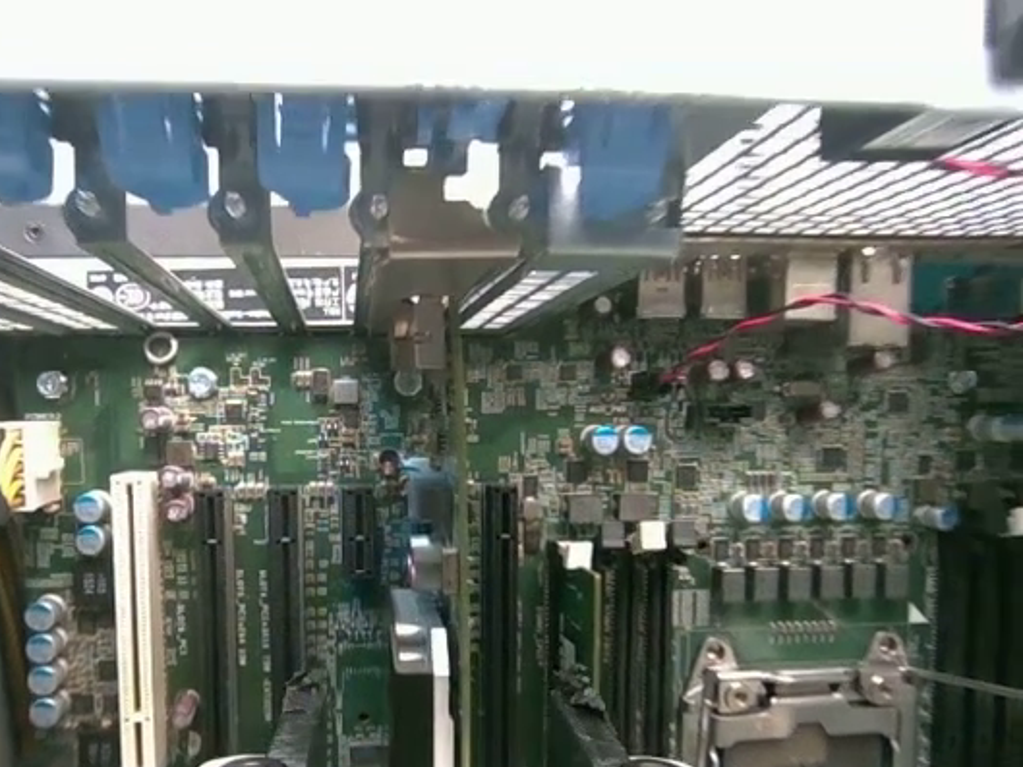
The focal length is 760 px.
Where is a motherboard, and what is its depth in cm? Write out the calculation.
Pixel: (668, 532)
Endpoints: (35, 636), (936, 572)
Apparent size = √((936 - 35)² + (636 - 572)²) = 903 px
Actual size ≈ 27.0 cm
Distance from the camera = focal length × actual size / apparent size = 760 × 27.0 / 903 = 22.7 cm
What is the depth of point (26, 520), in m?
0.214
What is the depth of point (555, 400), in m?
0.223
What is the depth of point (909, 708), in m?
0.236
